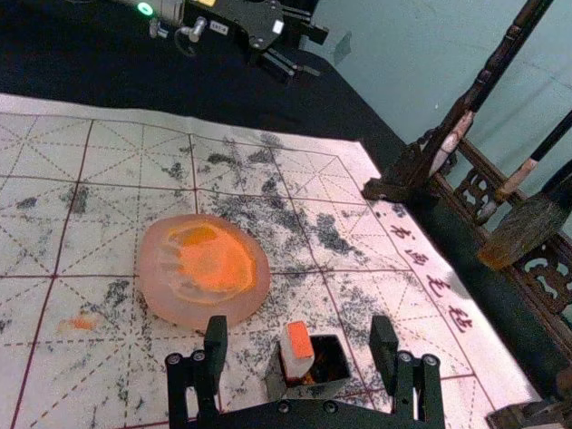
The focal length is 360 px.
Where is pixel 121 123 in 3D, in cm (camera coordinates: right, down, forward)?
(-17.7, -9.8, 38.2)

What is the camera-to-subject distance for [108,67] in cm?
47.1

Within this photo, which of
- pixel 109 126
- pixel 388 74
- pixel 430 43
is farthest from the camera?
pixel 388 74

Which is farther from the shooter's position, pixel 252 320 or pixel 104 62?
pixel 104 62

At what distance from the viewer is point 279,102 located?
556mm

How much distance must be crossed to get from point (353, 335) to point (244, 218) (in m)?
0.141

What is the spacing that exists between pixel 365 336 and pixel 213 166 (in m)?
0.225

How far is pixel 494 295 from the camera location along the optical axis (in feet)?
1.164

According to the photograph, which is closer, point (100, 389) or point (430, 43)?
point (100, 389)

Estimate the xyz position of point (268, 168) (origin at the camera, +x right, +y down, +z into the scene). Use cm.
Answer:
(-2.0, -5.3, 40.9)

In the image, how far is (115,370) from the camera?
20.1 centimetres

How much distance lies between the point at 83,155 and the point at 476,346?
0.385 metres

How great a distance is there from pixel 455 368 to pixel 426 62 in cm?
46.7

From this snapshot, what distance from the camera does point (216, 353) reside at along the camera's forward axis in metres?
0.141

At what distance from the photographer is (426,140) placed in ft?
1.263

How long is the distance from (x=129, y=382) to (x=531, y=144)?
18.33 inches

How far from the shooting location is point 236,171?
1.262 feet

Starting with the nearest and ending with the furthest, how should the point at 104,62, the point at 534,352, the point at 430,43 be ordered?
the point at 534,352 < the point at 104,62 < the point at 430,43

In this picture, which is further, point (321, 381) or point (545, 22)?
point (545, 22)

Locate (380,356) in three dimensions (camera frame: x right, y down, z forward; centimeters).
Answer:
(3.9, 5.9, 14.8)

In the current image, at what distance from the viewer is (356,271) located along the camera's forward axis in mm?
320

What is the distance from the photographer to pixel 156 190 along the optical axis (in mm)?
324

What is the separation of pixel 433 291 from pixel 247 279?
0.181 metres
